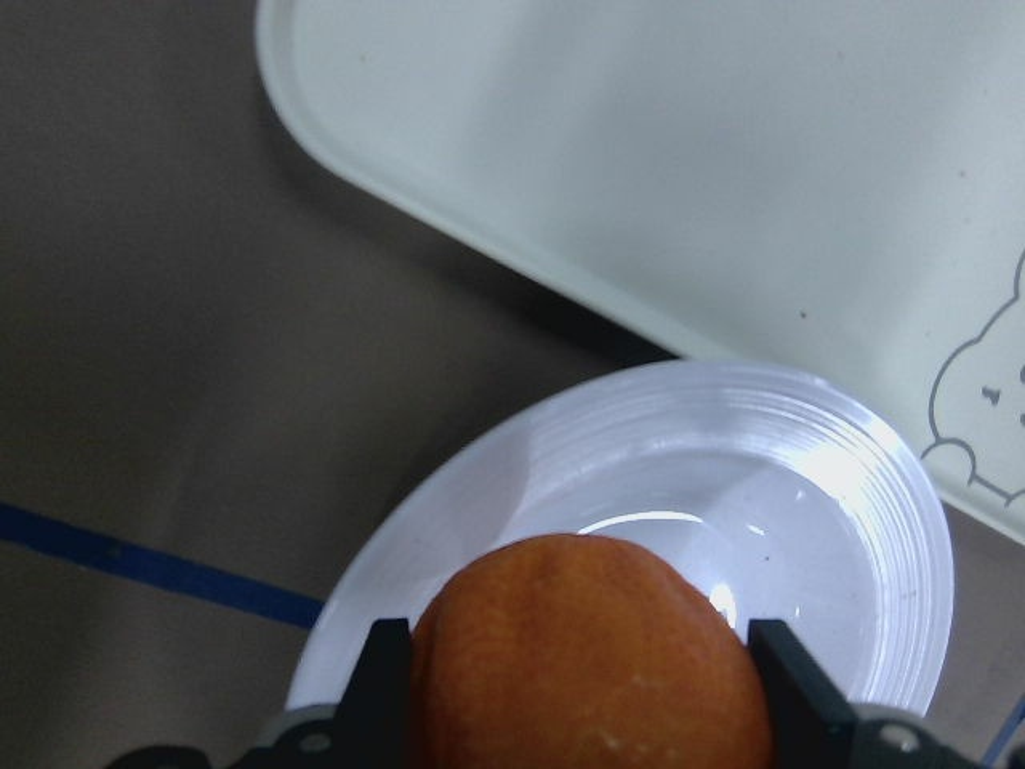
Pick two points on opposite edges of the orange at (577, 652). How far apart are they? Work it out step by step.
Real size ≈ 6.1 cm
Endpoints: (414, 652), (747, 652)
Apparent size = 747 − 414 = 333 px
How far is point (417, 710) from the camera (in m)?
0.127
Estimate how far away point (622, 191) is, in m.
0.210
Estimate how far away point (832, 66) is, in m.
0.221
